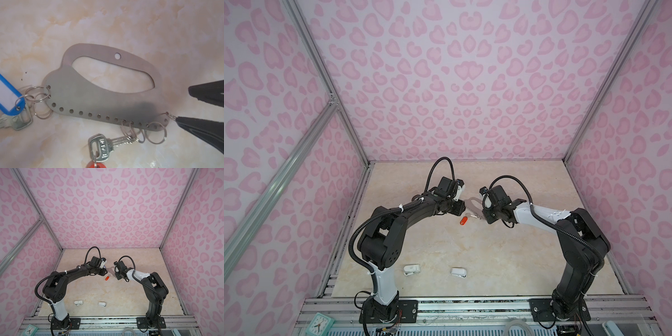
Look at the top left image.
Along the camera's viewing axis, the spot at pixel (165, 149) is 189 mm out.
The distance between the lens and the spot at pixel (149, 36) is 216 mm.
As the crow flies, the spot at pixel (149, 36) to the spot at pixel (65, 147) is 166 mm.
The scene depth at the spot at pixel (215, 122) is 133 mm.
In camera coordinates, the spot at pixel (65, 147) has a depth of 141 mm.
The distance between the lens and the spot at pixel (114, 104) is 174 mm.
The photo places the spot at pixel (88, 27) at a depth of 182 mm.
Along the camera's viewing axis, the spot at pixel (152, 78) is 204 mm out.
